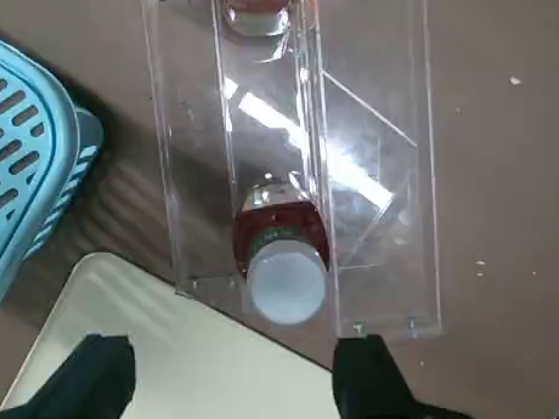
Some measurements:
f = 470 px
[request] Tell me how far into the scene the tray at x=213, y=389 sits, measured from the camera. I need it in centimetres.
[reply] Around 53.2 centimetres
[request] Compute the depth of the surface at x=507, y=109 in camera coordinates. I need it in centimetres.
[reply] Around 49.9 centimetres
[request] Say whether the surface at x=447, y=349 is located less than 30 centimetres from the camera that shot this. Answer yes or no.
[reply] No
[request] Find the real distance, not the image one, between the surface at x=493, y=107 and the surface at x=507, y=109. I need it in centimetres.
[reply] Around 1.5 centimetres
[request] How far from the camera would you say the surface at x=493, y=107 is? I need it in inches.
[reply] Around 19.6 inches
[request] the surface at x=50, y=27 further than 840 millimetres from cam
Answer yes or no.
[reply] No
